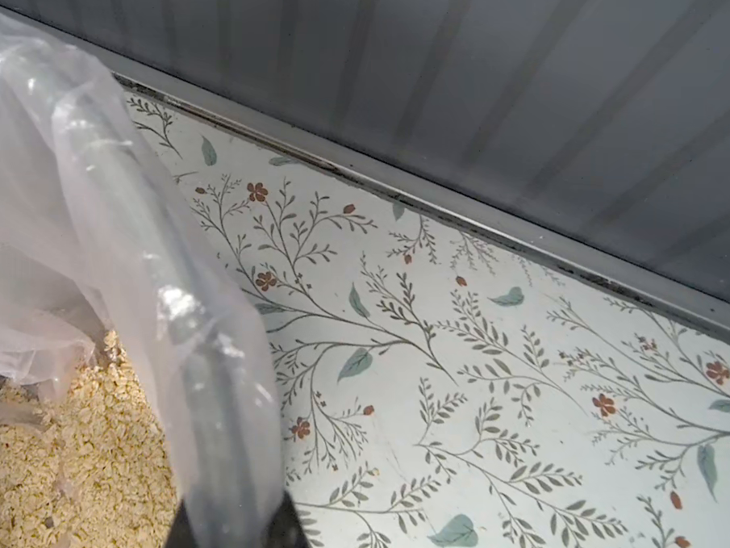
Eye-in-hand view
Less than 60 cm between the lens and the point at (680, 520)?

yes

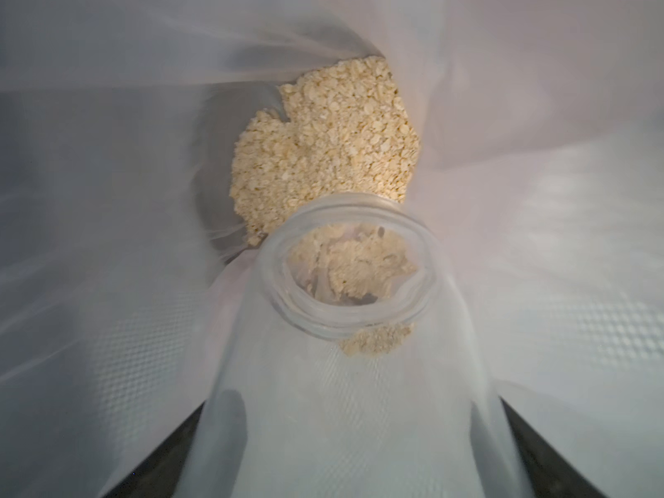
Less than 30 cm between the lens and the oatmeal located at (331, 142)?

yes

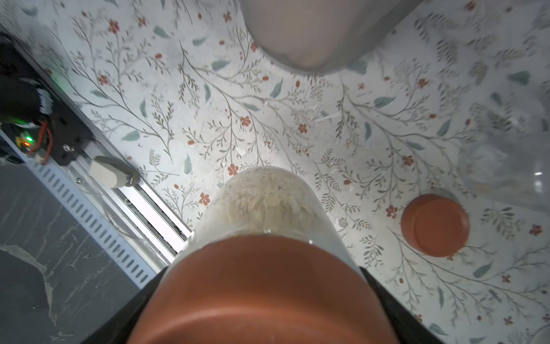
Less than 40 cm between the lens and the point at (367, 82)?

yes

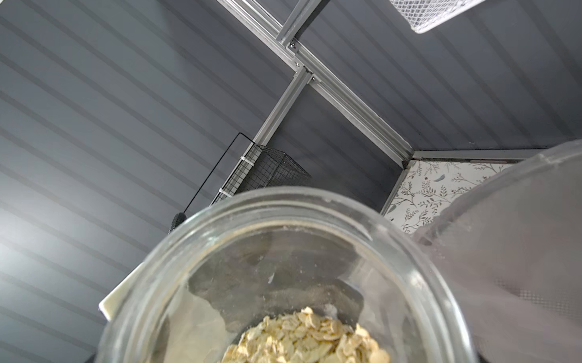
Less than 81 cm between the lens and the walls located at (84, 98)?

yes

